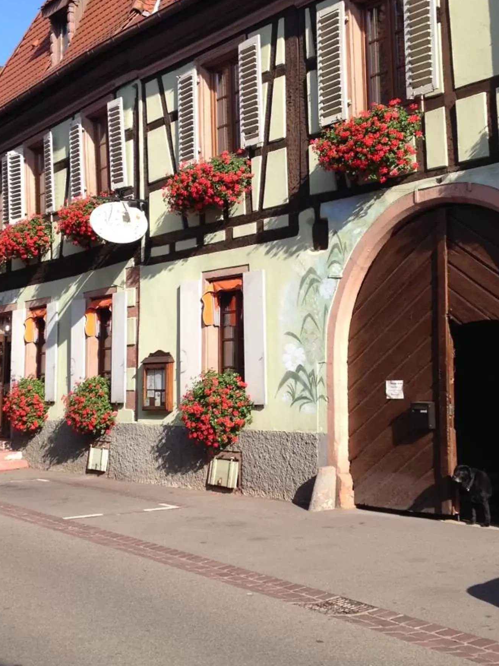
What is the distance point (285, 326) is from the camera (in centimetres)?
1391

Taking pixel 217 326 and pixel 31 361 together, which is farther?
pixel 31 361

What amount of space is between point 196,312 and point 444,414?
16.2ft

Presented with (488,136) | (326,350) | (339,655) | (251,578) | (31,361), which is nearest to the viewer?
(339,655)

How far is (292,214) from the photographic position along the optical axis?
13.8 meters

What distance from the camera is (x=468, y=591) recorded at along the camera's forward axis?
816cm

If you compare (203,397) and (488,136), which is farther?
(203,397)

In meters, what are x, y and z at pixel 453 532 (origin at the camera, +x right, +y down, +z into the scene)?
(2.03, 1.98, 10.88)

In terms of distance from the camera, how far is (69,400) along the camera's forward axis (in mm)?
18091

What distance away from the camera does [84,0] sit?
2089 cm

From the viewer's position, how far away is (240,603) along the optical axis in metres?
7.95

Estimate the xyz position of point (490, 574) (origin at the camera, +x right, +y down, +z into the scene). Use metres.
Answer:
(1.93, 1.92, 8.76)

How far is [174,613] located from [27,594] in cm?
130

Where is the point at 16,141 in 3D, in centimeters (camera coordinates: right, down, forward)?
(-477, -392, 2204)

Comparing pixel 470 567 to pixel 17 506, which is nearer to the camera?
pixel 470 567

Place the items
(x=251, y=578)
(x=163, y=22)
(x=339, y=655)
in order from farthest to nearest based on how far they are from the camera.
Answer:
(x=163, y=22)
(x=251, y=578)
(x=339, y=655)

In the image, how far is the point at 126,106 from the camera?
1772 cm

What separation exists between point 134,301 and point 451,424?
22.9 feet

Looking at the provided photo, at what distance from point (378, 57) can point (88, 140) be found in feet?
25.3

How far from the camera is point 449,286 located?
1185 cm

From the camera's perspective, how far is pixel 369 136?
39.3 feet

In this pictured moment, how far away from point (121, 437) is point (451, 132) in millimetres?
7976

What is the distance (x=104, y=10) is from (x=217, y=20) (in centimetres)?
479
